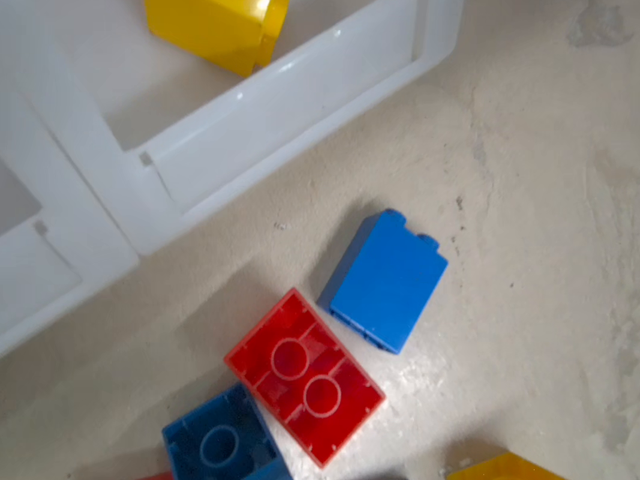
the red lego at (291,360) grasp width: 31 mm
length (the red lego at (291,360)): 47 mm
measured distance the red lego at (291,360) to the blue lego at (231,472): 39 mm
